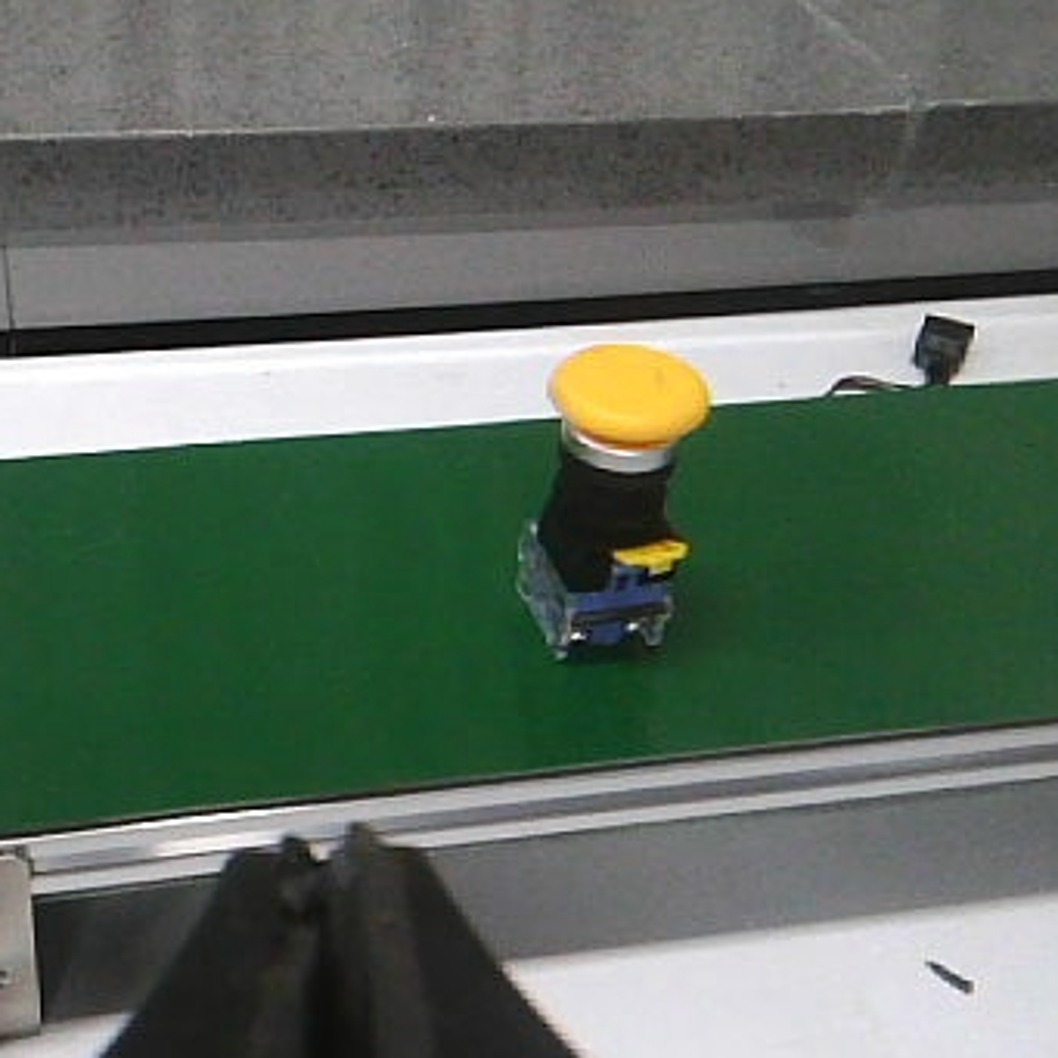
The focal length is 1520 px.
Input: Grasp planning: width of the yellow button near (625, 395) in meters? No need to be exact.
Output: Approximately 0.04 m.
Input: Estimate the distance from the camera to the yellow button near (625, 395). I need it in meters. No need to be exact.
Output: Approximately 0.35 m.
